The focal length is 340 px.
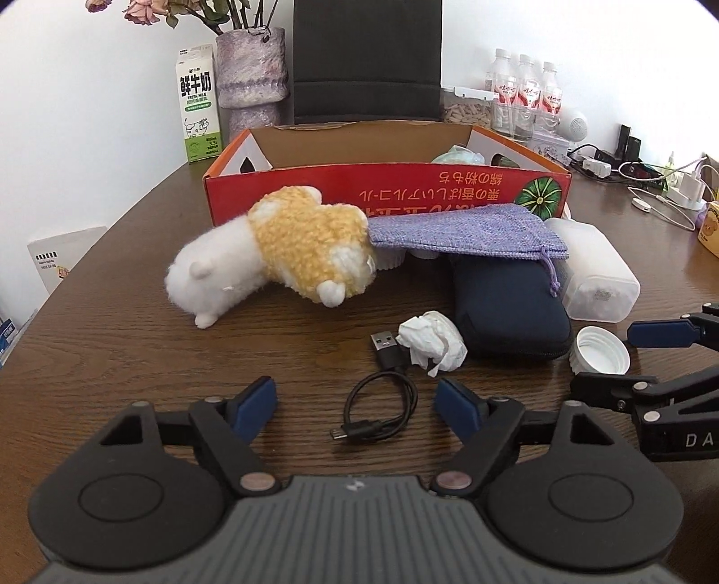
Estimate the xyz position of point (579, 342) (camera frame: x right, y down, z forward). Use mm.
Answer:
(130, 24, 165)

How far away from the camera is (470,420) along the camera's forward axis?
0.107 m

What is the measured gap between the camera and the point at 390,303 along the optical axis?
0.712ft

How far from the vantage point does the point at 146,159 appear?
2.032 ft

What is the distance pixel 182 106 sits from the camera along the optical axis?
477mm

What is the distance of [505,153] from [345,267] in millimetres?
315

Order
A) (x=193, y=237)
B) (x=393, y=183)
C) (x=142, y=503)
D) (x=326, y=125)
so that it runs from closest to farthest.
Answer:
(x=142, y=503), (x=393, y=183), (x=193, y=237), (x=326, y=125)

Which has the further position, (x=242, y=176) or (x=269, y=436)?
(x=242, y=176)

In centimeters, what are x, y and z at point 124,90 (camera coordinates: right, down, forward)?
(-52.2, -47.4, 50.5)

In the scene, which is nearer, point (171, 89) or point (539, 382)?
point (539, 382)

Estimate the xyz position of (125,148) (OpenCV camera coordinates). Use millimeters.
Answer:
(-547, -361, 592)

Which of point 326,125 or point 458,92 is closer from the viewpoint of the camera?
point 326,125

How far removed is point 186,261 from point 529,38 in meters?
0.779

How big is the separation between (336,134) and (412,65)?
0.697ft

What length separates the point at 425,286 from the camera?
0.231 m

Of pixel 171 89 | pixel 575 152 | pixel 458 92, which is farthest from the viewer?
pixel 575 152

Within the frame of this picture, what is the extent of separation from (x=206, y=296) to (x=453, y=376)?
14.8 cm

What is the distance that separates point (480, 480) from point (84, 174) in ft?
3.233

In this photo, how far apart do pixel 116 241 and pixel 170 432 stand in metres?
0.331

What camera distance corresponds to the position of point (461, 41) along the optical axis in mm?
504

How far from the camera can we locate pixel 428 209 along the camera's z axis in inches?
10.30

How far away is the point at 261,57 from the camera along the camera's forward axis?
0.432 metres

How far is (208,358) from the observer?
18.0 cm
